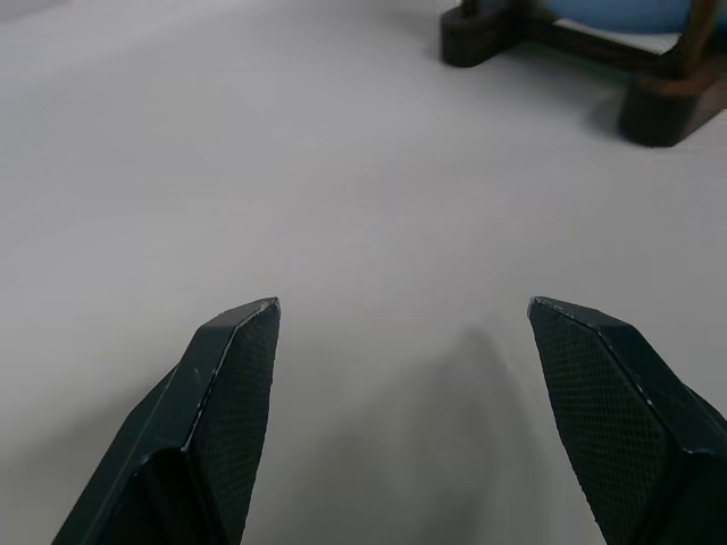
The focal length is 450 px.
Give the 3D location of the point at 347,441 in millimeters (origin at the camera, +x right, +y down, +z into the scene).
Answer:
(-4, 40, 107)

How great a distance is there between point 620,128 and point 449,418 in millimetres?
144

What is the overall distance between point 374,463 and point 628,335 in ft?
0.200

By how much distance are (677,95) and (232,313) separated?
165mm

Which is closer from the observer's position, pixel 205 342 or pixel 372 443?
pixel 205 342

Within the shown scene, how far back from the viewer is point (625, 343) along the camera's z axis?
0.071 m

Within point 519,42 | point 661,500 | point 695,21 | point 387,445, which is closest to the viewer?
point 661,500

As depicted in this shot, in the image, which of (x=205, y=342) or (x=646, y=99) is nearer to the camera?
(x=205, y=342)

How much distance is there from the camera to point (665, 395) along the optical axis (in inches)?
2.45

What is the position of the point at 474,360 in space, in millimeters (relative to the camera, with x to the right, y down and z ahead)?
(29, 22, 116)

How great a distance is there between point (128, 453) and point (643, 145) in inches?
7.59

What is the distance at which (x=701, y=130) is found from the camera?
17.2 centimetres

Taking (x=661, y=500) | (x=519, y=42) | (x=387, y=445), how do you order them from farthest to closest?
(x=519, y=42), (x=387, y=445), (x=661, y=500)

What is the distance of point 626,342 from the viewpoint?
2.82 inches

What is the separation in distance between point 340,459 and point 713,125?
0.620 ft

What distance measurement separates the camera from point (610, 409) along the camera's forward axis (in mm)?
69

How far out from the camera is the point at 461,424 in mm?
106

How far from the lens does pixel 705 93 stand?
0.154 m

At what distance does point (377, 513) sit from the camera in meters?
0.096

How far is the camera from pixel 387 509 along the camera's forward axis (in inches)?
3.77

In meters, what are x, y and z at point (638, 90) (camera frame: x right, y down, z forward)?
(0.100, -0.067, 0.161)

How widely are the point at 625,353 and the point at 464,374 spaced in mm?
49
